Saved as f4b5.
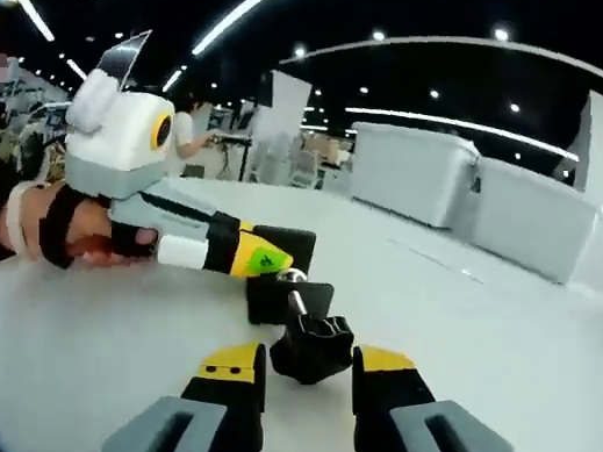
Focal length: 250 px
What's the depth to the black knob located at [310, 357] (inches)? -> Around 3.5 inches.
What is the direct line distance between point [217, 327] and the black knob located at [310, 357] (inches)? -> roughly 2.9 inches
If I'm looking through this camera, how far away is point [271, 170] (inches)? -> 143.1 inches or so.
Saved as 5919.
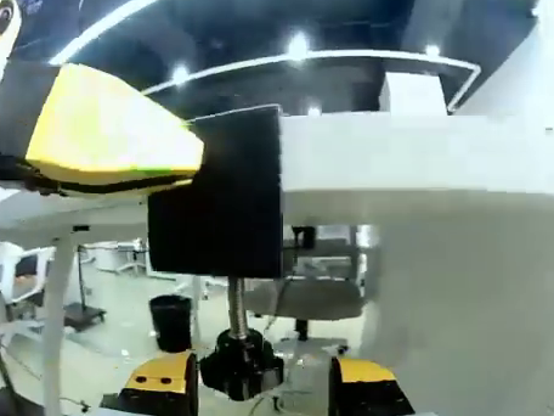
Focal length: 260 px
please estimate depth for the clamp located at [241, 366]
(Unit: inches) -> Roughly 3.4 inches from the viewpoint.
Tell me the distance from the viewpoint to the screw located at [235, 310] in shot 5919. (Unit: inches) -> Estimated at 4.0 inches.
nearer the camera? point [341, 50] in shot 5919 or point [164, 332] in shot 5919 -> Point [164, 332] in shot 5919 is closer to the camera.
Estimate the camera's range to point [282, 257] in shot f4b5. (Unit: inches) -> Roughly 6.9 inches from the viewpoint.
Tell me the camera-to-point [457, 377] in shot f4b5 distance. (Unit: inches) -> Depth: 4.5 inches.
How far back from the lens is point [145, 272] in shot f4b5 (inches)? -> Depth: 6.5 inches.
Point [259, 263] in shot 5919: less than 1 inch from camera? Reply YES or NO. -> NO
